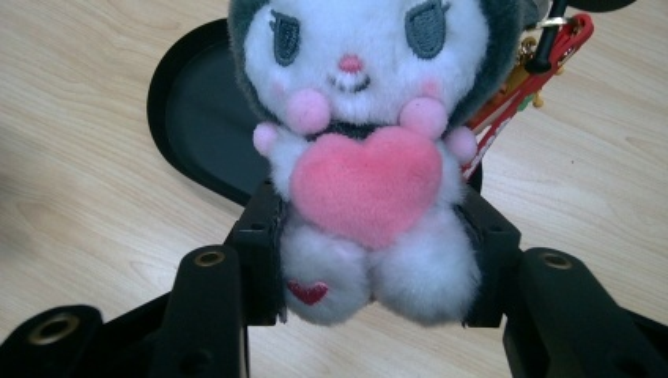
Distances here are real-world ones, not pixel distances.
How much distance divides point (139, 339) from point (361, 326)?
249 millimetres

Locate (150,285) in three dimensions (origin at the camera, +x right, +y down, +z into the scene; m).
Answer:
(-0.164, 0.087, 0.305)

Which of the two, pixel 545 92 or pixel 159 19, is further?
pixel 159 19

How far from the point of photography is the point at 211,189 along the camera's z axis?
298 millimetres

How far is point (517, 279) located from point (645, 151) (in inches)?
13.04

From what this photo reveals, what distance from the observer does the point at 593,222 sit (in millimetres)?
292

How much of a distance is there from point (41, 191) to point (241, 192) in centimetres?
19.6

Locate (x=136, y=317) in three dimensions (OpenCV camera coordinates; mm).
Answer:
(-38, 25, 65)

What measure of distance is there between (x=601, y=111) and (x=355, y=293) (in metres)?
0.34

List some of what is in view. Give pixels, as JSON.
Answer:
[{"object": "pink heart", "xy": [366, 185]}, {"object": "small plush toy", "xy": [366, 158]}]

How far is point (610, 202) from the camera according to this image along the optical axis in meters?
0.29

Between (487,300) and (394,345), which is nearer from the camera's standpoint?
(487,300)

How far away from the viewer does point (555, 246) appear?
29.1cm

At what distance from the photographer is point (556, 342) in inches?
2.03

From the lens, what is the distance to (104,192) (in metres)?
0.32

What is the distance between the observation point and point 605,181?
0.30m

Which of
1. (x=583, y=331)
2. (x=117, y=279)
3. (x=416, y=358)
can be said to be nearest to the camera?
(x=583, y=331)

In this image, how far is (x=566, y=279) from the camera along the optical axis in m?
0.06
